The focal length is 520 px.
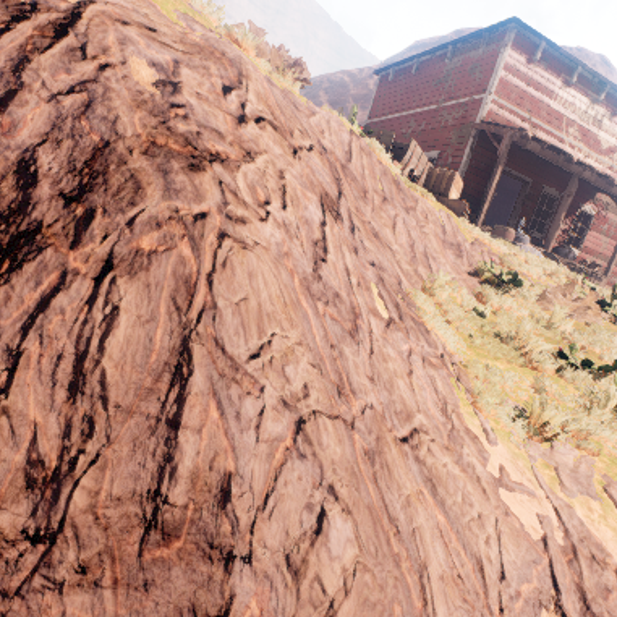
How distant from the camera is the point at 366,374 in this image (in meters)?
3.49

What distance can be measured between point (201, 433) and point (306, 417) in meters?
0.62

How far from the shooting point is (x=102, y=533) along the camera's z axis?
2.02 meters

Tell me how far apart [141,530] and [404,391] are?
92.9 inches

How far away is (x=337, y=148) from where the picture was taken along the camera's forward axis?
7731 millimetres

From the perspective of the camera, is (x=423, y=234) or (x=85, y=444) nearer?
(x=85, y=444)

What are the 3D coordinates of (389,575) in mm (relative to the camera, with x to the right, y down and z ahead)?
(421, 1395, 2547)

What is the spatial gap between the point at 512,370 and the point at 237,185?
388 centimetres

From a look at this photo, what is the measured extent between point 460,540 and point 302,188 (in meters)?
2.80

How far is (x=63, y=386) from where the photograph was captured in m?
2.18

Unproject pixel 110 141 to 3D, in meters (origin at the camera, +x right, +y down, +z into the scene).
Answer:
(-1.07, -0.87, 2.89)

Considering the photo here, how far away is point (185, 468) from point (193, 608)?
578mm

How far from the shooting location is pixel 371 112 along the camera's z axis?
24607mm

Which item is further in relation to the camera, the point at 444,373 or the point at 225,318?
the point at 444,373

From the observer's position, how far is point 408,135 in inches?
840

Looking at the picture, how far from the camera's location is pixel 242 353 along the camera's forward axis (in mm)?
2611

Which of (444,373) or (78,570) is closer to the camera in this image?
(78,570)

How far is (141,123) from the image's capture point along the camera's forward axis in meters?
3.07

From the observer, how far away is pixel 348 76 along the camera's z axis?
66788 millimetres

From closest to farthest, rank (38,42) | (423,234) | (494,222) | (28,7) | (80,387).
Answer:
1. (80,387)
2. (38,42)
3. (28,7)
4. (423,234)
5. (494,222)

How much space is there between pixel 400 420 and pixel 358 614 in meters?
1.45

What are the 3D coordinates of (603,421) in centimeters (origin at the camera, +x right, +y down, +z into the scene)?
(294, 116, 516)

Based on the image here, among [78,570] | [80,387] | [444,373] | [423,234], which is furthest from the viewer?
[423,234]
